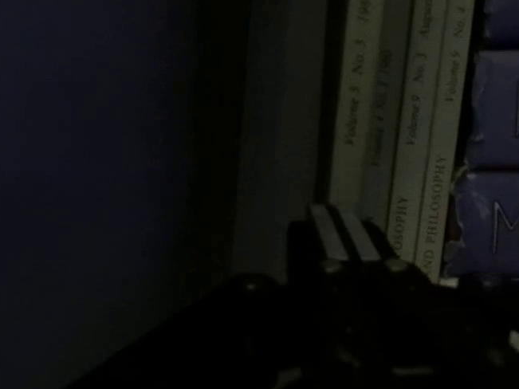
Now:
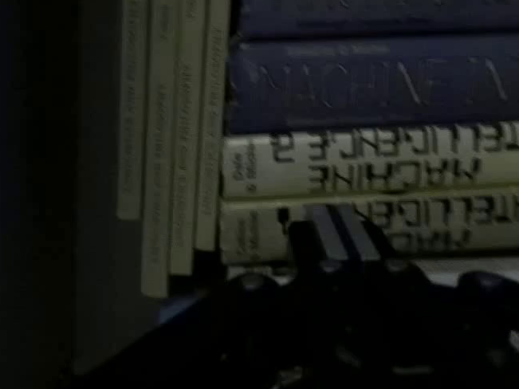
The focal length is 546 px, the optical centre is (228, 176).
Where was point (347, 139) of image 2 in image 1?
out of view
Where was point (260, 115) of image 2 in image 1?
[488, 258]
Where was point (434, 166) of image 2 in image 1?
out of view
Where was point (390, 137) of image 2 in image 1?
out of view
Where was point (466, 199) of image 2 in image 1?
out of view
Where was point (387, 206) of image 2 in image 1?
out of view
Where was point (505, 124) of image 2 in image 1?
out of view
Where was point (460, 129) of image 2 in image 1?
out of view
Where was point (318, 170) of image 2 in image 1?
out of view
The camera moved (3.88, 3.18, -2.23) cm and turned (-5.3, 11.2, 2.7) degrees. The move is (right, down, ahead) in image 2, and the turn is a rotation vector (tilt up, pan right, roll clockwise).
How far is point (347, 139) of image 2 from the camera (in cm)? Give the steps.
Same point in image 1: out of view, so can't triangulate
Estimated depth ≈ 22.8 cm
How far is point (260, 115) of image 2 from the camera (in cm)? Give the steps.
Same point in image 1: (488, 258)
Lens distortion: small
With the camera's turn undone = (488, 258) rotated by (5.3, -11.2, -2.7) degrees = (367, 194)
Shift in x = 367 - 260 = 107 px
Pixels from centre = 367 - 228 = 139 px
Depth = (focal length * move right - pixels from centre * move ahead) / shift = (546 * 3.88 - 139 * (-2.23)) / 107 = (2118.48 - (-309.97)) / 107 = 2428.45 / 107 = 22.7 cm
